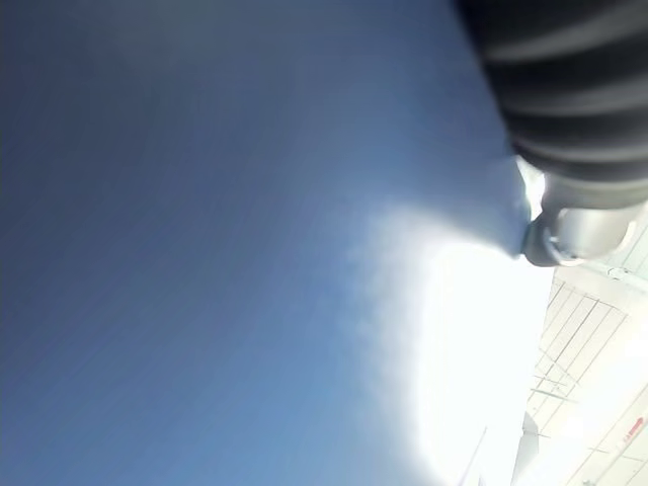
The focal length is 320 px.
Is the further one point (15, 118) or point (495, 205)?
point (495, 205)

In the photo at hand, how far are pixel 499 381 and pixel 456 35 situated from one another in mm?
114

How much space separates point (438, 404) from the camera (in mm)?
95

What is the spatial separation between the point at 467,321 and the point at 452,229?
3.2 centimetres

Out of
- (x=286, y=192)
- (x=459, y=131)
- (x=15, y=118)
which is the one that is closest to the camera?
(x=15, y=118)

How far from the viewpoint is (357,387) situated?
0.230 ft

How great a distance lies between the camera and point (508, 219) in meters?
0.10

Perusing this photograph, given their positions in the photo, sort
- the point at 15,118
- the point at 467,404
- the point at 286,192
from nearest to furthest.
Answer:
1. the point at 15,118
2. the point at 286,192
3. the point at 467,404

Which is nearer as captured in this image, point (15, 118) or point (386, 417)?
point (15, 118)

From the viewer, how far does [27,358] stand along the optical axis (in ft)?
0.11

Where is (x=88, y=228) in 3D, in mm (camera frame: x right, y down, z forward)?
(-28, -4, 36)

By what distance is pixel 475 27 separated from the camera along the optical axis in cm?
6.8

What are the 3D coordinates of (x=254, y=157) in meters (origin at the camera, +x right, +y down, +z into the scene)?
(-0.011, -0.015, 0.047)

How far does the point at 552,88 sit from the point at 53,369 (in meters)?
0.10

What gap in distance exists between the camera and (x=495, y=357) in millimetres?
114

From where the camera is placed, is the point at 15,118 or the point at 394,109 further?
the point at 394,109

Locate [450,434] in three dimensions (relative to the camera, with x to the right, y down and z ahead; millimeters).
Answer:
(40, 59, 107)

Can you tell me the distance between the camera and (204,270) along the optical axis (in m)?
0.04

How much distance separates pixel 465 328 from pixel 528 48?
0.233 ft

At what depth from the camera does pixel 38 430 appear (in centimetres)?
3.6

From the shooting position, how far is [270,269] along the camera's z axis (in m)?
0.05

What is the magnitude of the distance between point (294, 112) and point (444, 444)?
111 millimetres
